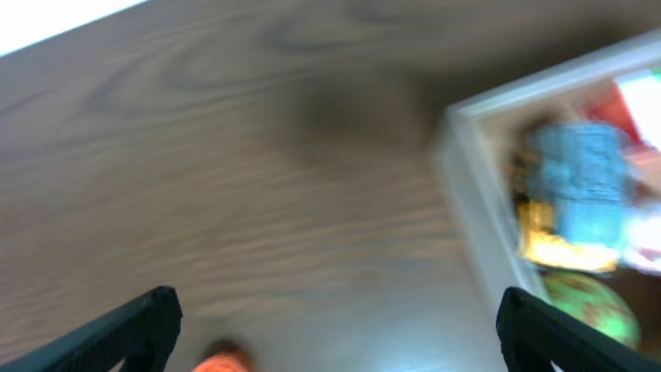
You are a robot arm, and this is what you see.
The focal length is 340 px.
| lens-to-pixel (292, 233) distance | 29.9 centimetres |
| pixel (25, 180) to pixel (564, 187) dist | 48.5 centimetres |
| distance between pixel (308, 343) and pixel (292, 233) | 9.4 centimetres |
| pixel (105, 352) depth | 6.9 centimetres |
| pixel (25, 180) camera distance | 34.5 centimetres |
